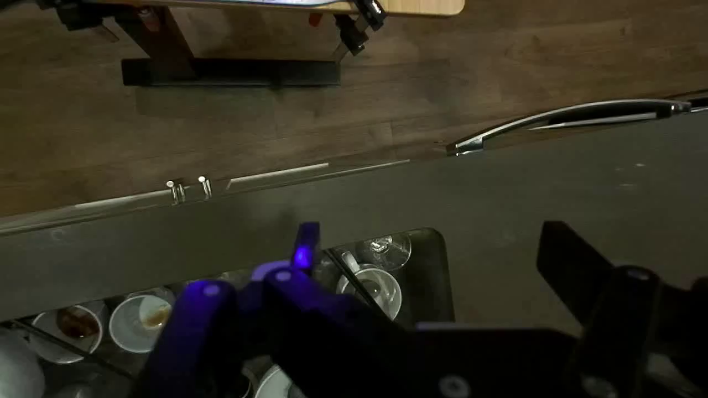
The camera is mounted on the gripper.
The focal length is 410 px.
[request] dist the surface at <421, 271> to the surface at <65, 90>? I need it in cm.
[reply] Somewhere around 128 cm.
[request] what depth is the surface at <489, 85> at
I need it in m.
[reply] Somewhere near 1.61 m.
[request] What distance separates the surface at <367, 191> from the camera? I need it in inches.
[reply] I'd estimate 22 in.
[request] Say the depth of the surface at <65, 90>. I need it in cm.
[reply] Around 127 cm.
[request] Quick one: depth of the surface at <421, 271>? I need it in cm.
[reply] Roughly 63 cm.
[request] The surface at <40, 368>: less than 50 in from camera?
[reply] Yes
